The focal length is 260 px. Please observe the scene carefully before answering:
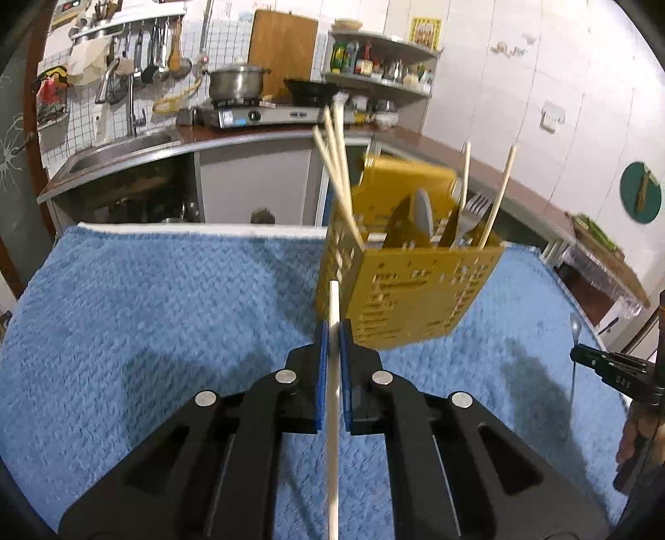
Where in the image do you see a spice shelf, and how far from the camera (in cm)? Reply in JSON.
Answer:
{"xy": [378, 62], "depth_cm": 129.5}

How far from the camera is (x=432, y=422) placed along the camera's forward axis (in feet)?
0.21

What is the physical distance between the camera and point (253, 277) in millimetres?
296

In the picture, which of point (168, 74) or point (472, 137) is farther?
point (472, 137)

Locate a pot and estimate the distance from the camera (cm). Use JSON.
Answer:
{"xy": [237, 81], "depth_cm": 79.3}

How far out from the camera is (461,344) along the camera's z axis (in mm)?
267

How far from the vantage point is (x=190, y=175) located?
0.80 m

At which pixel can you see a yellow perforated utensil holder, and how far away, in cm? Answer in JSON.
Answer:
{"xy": [407, 287], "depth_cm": 18.8}

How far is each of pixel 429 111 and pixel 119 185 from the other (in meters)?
1.81

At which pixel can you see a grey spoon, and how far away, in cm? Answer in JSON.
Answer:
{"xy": [424, 218], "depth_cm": 21.0}

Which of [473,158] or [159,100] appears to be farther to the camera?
[473,158]

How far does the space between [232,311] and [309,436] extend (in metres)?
0.15

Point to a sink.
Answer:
(120, 150)

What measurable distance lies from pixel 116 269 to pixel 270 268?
22.1 cm

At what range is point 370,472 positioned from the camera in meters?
0.15

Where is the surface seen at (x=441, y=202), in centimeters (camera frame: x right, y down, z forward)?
(11.0, -6.4, 24.0)

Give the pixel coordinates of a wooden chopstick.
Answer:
[333,416]

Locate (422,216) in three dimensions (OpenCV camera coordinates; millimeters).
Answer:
(78, -42, 211)

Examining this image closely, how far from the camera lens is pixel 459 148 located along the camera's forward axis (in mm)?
1407

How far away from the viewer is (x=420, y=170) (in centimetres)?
21.3

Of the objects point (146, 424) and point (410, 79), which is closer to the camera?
point (146, 424)

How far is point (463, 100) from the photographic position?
4.055ft

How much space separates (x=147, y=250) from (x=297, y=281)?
22.3 centimetres
